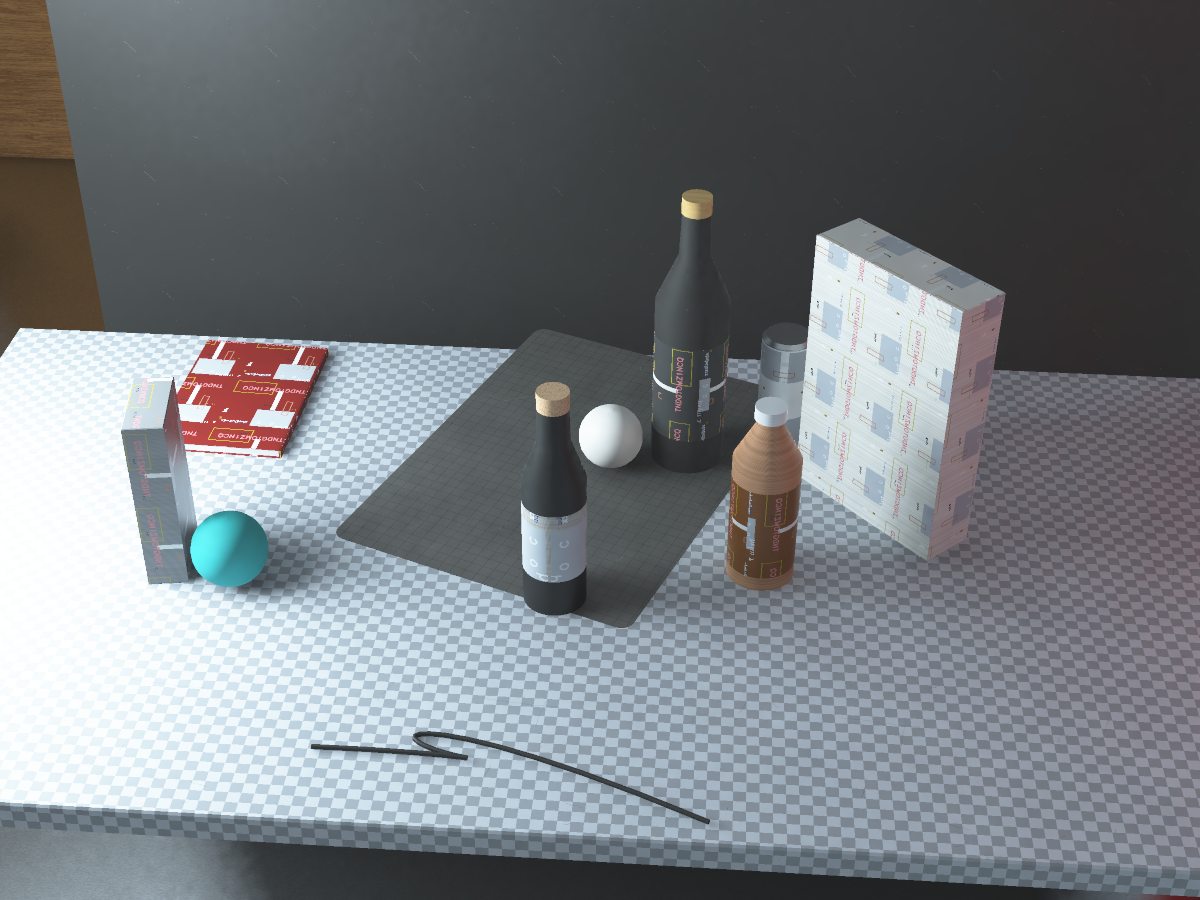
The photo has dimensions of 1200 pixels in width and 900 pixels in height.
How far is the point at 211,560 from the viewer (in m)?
1.628

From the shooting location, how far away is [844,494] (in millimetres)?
1775

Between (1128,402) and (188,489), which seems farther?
(1128,402)

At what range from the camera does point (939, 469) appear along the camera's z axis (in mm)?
1648

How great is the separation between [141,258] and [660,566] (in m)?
0.979

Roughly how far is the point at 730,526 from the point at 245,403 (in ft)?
1.911

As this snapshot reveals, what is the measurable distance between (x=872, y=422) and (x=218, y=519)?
2.068 ft

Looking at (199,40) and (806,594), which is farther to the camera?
(199,40)

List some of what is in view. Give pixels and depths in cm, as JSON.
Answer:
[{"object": "bottle", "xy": [554, 510], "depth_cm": 156.9}]

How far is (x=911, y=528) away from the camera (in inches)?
67.35

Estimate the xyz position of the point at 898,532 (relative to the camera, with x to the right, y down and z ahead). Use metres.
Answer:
(0.294, 0.081, 1.729)

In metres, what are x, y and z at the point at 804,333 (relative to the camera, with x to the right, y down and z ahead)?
(0.210, -0.120, 1.801)

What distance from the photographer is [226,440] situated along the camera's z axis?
1.854m

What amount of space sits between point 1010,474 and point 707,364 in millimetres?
348

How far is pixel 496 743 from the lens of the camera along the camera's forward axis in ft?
4.911

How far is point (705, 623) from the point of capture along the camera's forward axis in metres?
1.633

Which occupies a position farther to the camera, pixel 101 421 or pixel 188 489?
pixel 101 421

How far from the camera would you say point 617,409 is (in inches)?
71.09
